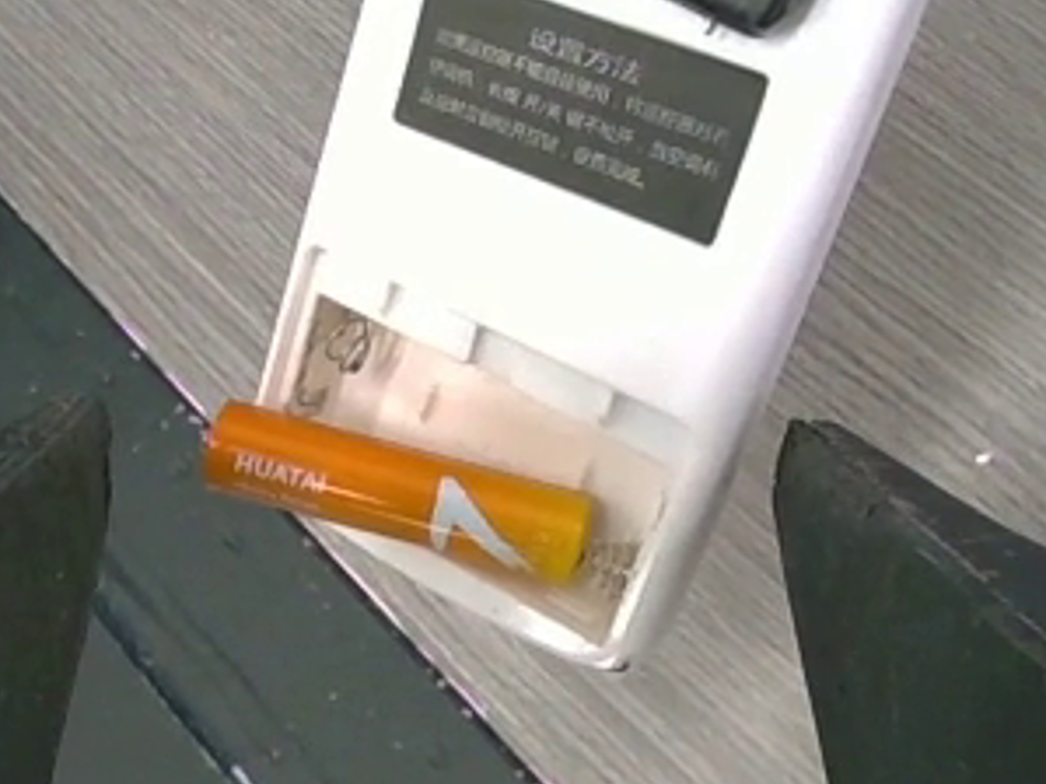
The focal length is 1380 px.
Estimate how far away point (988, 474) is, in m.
0.307
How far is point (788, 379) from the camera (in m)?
0.326
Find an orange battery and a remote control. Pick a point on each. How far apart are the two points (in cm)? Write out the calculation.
Orange battery: at (400, 491), depth ≈ 14.9 cm
Remote control: at (582, 110), depth ≈ 13.4 cm
Difference in the image plane ≈ 4.3 cm
Depth difference = 14.9 - 13.4 = 1.5 cm
Total distance = √(difference in the image plane² + depth difference²) = √(4.3² + 1.5²) = 4.6 cm
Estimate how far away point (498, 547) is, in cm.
14.7
